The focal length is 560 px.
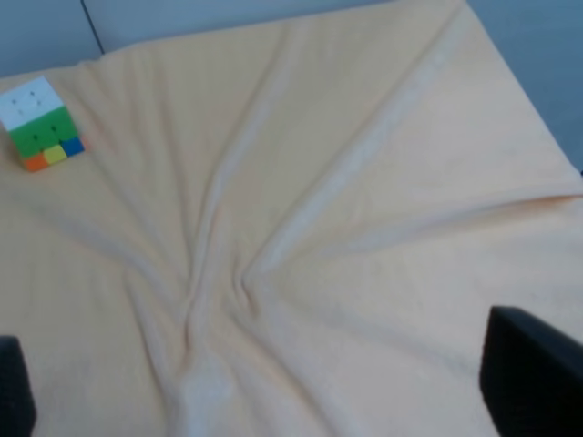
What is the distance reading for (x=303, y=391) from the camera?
387mm

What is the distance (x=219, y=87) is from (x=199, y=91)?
0.82 inches

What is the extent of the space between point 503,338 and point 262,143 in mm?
436

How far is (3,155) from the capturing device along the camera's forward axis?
54.4 centimetres

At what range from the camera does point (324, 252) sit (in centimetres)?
45.1

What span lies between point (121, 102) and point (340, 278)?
307mm

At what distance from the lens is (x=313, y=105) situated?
55.4 centimetres

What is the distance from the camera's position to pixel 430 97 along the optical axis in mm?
547

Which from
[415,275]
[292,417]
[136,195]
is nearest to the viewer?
[292,417]

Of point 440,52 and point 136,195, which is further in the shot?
point 440,52

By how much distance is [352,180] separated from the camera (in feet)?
1.62

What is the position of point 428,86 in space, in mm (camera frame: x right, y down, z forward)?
(131, -143, 557)

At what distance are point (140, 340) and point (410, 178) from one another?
26.0 cm

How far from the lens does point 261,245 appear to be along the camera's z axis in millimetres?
460

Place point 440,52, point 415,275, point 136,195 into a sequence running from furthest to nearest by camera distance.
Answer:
1. point 440,52
2. point 136,195
3. point 415,275

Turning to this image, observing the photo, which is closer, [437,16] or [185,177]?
[185,177]

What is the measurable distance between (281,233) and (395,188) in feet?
0.35

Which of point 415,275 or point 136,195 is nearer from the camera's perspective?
point 415,275

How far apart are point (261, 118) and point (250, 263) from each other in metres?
0.17

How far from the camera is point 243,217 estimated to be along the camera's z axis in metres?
0.48

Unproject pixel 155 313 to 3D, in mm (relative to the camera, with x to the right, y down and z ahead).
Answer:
(-108, 64, 429)

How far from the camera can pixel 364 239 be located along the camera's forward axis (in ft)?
1.49

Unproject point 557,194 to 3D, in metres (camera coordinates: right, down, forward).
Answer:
(0.217, -0.030, 0.468)
